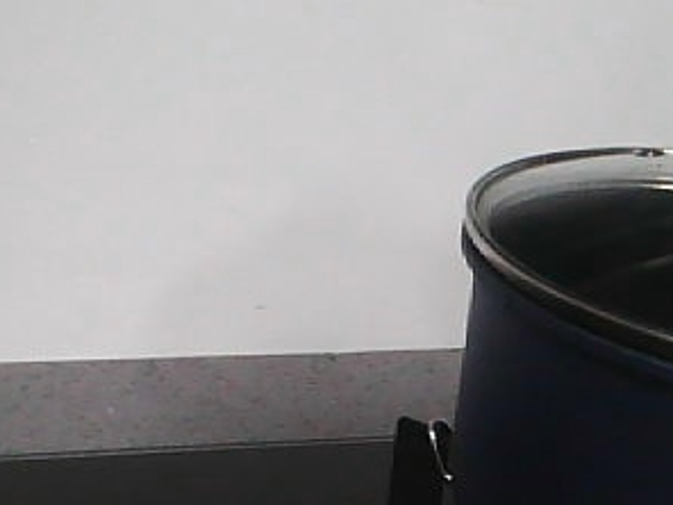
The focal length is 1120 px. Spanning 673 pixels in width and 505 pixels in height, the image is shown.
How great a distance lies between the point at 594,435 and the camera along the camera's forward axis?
24.4 centimetres

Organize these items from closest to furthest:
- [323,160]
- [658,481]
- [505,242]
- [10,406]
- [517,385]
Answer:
1. [658,481]
2. [517,385]
3. [505,242]
4. [10,406]
5. [323,160]

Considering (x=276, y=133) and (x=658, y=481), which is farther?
(x=276, y=133)

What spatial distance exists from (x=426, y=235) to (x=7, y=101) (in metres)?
0.202

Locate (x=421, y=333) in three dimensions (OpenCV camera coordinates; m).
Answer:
(0.044, 0.041, 0.568)

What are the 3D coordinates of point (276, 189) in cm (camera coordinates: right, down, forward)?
(-2.8, -2.9, 52.3)

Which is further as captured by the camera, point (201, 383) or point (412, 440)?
point (201, 383)

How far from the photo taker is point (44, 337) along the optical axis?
1.721ft

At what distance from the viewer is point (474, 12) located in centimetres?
51.8

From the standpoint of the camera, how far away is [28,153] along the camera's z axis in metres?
0.491

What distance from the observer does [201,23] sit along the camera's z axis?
490 millimetres

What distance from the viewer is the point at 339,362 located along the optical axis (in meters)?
0.548

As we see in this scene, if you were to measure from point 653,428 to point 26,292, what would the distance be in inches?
13.78

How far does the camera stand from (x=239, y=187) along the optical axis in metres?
0.519

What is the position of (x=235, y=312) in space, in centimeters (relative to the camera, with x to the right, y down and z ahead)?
(-4.9, 2.9, 54.1)

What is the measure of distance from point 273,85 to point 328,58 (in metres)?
0.027

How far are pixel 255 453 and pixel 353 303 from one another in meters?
0.119

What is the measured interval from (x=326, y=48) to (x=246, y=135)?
53mm

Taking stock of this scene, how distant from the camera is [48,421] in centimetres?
47.5

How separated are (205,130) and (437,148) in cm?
11.0

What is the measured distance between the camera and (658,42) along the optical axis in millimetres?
547

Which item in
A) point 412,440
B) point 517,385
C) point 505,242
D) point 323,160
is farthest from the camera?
point 323,160

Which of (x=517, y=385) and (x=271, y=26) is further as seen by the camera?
(x=271, y=26)
